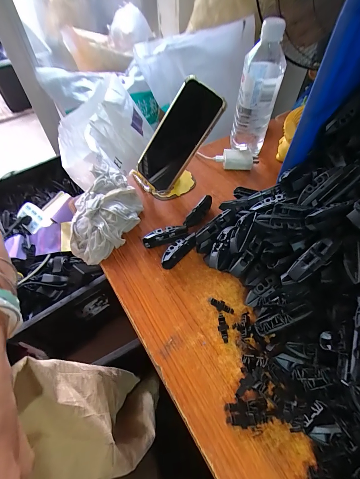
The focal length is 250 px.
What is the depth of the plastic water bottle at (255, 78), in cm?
45.3
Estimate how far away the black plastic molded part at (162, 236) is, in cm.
39.0
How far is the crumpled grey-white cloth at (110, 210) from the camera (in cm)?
41.5
